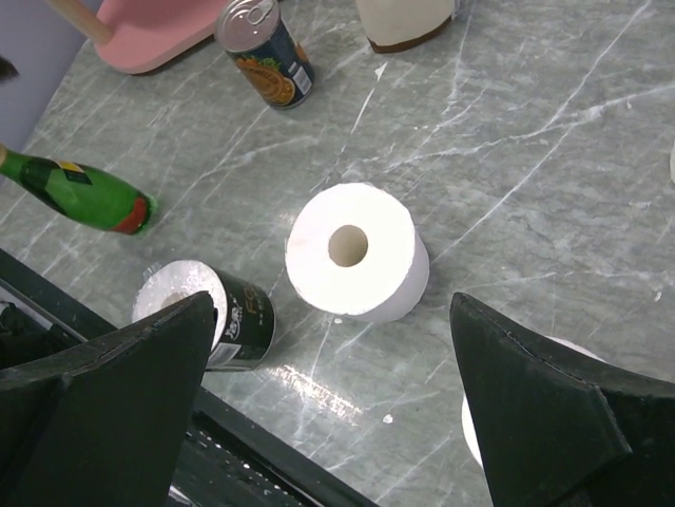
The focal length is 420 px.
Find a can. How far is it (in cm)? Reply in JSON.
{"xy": [251, 32], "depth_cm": 41.8}
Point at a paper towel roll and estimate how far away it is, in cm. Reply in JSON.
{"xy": [357, 258], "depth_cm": 34.8}
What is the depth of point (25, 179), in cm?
40.6
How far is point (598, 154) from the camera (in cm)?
39.9
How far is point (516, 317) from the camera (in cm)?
38.5
